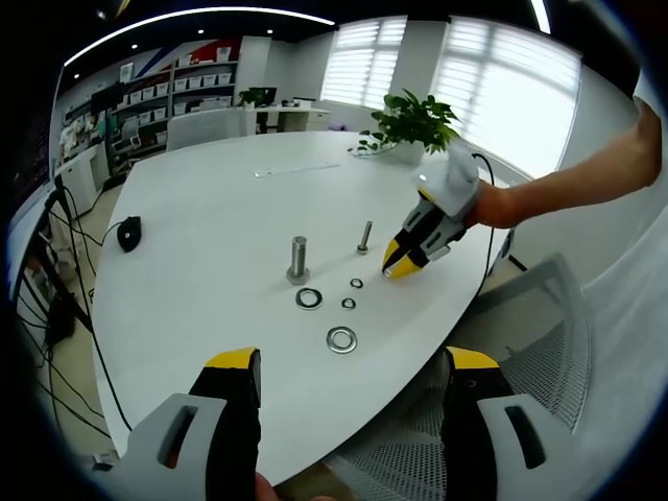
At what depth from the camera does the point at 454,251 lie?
449mm

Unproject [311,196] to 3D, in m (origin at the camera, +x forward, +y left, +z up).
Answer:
(0.516, 0.079, 0.143)

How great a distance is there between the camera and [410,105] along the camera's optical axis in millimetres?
823

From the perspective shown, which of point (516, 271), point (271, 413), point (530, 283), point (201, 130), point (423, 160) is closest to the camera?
point (271, 413)

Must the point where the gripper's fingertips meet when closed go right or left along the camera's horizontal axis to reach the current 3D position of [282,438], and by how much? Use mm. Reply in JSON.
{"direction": "left", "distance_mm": 63}

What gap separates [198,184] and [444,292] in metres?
0.641

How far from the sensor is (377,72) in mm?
2636

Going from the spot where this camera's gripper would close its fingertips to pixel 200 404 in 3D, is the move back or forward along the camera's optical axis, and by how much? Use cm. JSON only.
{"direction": "back", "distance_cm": 6.3}

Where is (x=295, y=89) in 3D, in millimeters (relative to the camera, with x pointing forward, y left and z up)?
(3696, 1047, 3602)

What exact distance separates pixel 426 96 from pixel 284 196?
298.4 cm

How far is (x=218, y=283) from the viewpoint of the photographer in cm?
27.5

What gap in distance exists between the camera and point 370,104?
3.018 metres

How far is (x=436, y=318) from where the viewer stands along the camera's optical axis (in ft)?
0.980

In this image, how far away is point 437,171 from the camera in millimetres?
228

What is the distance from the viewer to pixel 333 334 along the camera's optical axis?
0.255 m

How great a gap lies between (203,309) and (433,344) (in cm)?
30.9

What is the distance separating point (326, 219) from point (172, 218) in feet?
1.109

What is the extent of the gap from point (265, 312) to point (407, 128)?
0.959m

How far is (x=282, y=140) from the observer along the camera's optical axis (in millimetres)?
940

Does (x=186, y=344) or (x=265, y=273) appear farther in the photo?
(x=265, y=273)

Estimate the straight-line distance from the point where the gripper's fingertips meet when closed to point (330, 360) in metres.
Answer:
0.128

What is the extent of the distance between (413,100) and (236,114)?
34.79 inches

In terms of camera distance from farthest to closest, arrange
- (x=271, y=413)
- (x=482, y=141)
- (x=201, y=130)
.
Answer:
(x=482, y=141) → (x=201, y=130) → (x=271, y=413)

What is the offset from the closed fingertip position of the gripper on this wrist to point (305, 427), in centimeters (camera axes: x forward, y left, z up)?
(4.9, 4.2, -10.8)

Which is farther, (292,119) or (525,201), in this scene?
(292,119)

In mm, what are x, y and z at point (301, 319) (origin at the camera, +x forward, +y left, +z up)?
(262, 53, -79)
